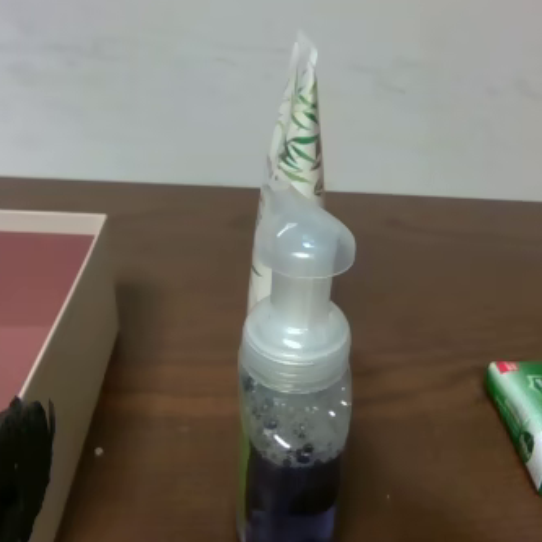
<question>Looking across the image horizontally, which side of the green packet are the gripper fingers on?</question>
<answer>left</answer>
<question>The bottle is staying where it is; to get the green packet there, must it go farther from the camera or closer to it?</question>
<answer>closer</answer>
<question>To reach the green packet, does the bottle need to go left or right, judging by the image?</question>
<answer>right</answer>
